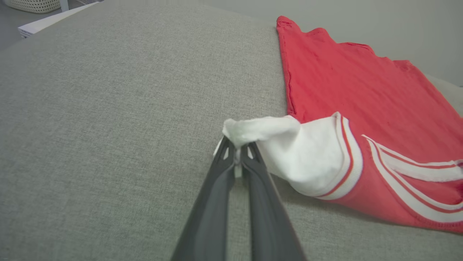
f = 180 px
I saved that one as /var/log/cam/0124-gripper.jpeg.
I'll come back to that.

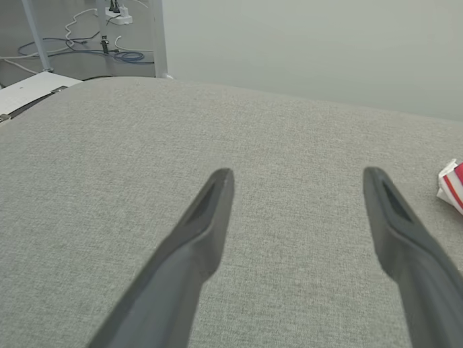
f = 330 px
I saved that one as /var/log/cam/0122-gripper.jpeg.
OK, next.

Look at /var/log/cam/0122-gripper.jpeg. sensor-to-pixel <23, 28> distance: 164 centimetres.
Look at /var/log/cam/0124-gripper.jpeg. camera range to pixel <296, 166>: 12 centimetres.
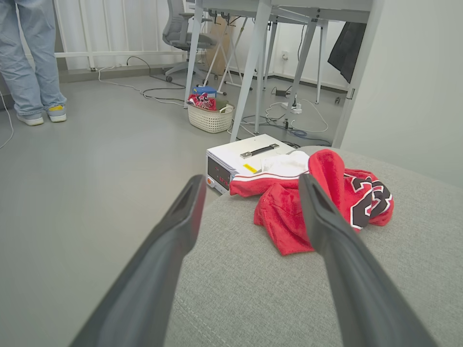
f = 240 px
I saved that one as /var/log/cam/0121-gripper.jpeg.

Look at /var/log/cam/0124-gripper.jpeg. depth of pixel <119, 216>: 12 centimetres.
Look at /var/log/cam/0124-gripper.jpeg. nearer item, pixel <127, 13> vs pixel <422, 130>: Pixel <422, 130>.
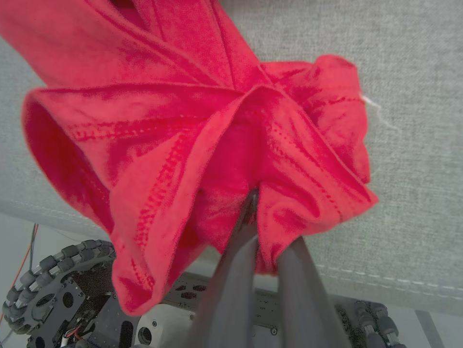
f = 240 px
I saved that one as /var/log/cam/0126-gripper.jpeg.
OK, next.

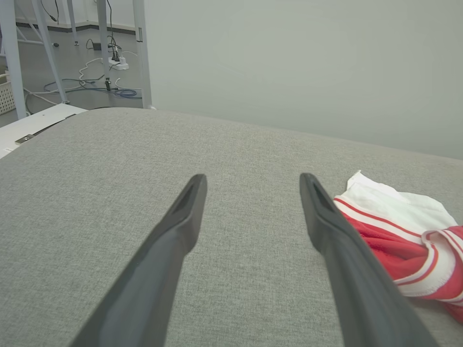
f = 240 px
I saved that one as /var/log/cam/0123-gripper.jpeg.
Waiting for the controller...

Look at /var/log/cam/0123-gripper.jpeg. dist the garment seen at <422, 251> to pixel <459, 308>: 5 centimetres.
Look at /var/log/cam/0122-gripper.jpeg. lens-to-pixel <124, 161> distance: 32 centimetres.
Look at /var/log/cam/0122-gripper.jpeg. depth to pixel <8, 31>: 160 centimetres.
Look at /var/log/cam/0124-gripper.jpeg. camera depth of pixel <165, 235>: 12 centimetres.
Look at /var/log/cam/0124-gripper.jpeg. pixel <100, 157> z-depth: 14 centimetres.
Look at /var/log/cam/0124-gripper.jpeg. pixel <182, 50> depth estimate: 23 centimetres.
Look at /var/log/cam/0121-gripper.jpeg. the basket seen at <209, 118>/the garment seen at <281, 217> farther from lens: The basket.
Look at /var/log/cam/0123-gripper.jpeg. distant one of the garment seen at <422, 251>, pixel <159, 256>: The garment seen at <422, 251>.
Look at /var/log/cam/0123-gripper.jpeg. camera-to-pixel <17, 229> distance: 22 centimetres.
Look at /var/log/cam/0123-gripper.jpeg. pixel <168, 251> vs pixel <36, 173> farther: Pixel <36, 173>.
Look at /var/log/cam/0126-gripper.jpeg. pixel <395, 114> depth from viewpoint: 9 centimetres.
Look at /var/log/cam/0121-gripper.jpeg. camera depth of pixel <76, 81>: 233 centimetres.
